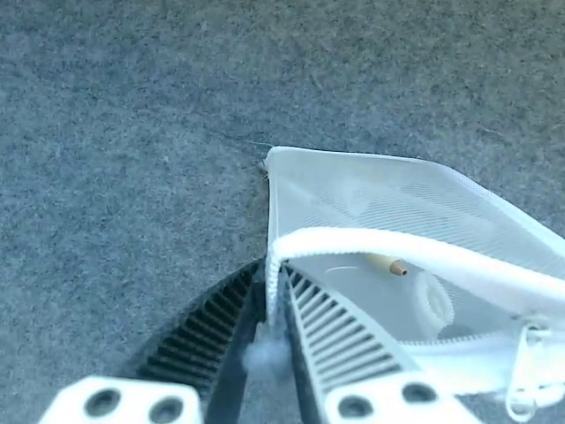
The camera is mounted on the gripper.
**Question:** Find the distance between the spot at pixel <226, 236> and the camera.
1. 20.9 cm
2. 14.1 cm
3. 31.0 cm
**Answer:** 3

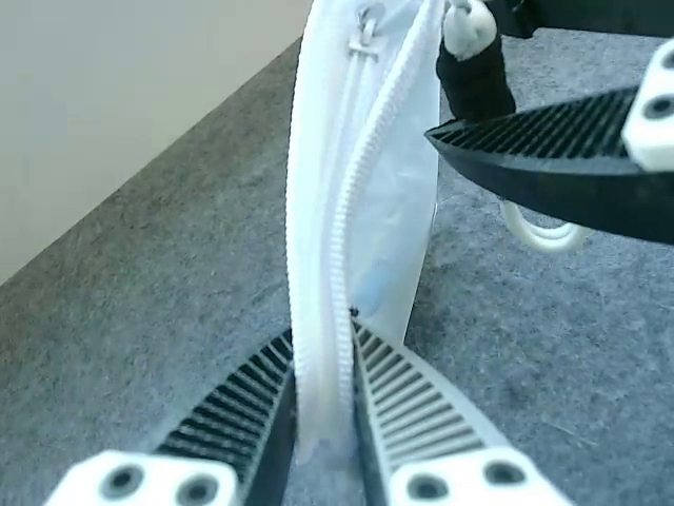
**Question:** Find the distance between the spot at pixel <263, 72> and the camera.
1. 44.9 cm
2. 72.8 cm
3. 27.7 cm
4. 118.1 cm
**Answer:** 1

